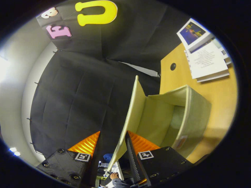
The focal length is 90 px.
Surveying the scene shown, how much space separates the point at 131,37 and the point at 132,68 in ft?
1.49

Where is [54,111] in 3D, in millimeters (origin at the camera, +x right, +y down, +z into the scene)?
(-846, 237, 757)

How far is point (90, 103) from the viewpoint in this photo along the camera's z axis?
0.85 m

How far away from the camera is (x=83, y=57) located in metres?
0.89

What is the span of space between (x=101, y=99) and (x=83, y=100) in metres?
0.21

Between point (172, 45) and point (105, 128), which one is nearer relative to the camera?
point (172, 45)

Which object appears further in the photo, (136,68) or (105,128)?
(136,68)

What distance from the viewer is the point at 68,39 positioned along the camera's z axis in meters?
0.61

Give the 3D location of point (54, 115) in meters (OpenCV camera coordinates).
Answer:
(-0.854, 0.290, 0.745)

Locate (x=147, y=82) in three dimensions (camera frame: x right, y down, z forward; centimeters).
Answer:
(24.6, -14.8, 94.6)

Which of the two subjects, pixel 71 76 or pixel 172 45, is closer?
pixel 172 45

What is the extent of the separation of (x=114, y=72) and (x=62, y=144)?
1235mm

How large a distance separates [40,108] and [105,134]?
987 mm

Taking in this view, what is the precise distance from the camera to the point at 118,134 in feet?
2.74

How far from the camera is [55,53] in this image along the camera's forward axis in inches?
33.98

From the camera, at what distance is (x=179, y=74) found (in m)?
0.40

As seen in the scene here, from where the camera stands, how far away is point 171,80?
0.47m

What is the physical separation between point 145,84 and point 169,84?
454 mm

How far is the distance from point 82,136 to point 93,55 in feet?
3.72

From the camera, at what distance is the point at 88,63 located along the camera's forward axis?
88.4cm

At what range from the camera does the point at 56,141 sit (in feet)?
2.21
